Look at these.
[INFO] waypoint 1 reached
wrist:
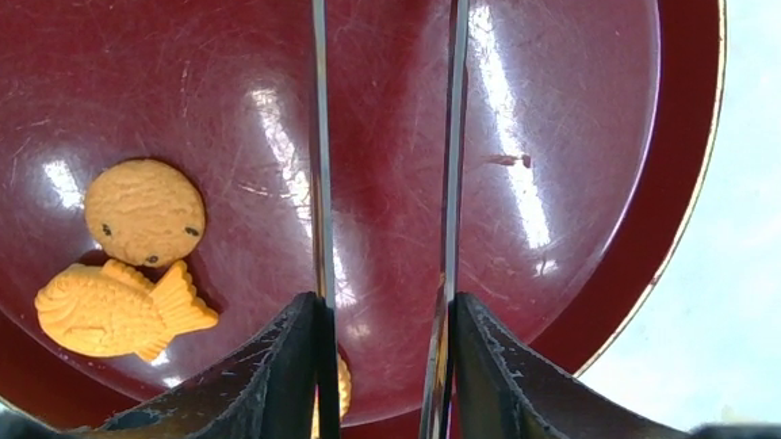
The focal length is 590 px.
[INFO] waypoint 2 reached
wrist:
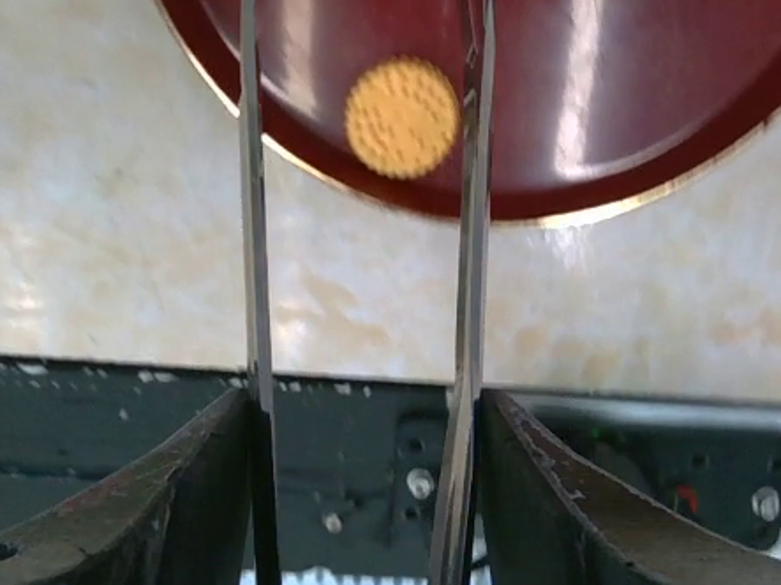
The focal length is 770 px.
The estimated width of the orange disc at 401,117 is 1.9 inches.
